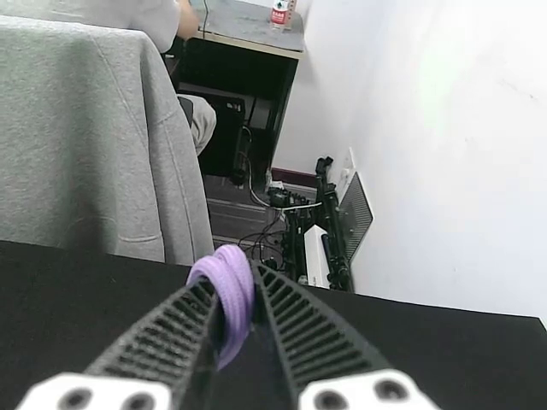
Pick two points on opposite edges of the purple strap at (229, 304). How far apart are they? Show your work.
Real span ~ 2.9 cm
Endpoints: (211, 256), (243, 341)
Span in pixels = sqrt((243 - 211)**2 + (341 - 256)**2) = 91 px
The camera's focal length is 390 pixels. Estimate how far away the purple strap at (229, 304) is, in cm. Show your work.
Distance from the camera = focal length * real span / span in pixels = 390 * 2.9 / 91 = 12.4 cm
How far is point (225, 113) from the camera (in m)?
1.628
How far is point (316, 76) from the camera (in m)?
1.730
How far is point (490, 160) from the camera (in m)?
0.751
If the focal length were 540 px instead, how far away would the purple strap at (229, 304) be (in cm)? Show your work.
Distance from the camera = focal length * real span / span in pixels = 540 * 2.9 / 91 = 17.2 cm
